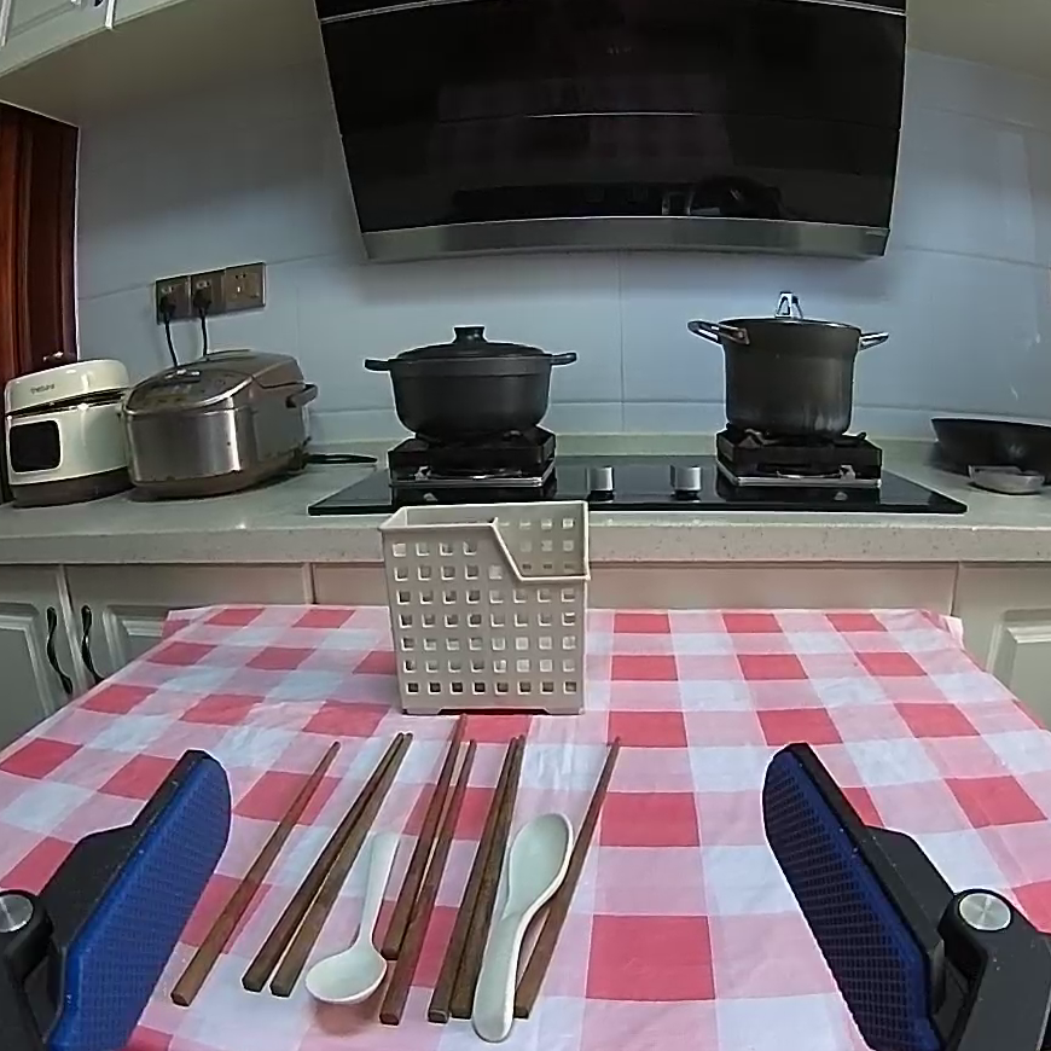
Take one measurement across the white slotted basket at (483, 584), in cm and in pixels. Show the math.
Physical span ≈ 14.2 cm
Edge pixels: (389, 611), (584, 607)
Apparent span = √((584 - 389)² + (611 - 607)²) = 195 px
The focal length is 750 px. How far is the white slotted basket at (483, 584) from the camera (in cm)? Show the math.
Depth = focal length × physical span / apparent span = 750 × 14.2 / 195 = 54.6 cm
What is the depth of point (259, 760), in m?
0.50
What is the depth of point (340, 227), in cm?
129.8
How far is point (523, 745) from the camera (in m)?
0.51
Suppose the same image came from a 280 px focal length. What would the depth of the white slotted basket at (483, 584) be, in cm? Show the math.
Depth = focal length × physical span / apparent span = 280 × 14.2 / 195 = 20.4 cm
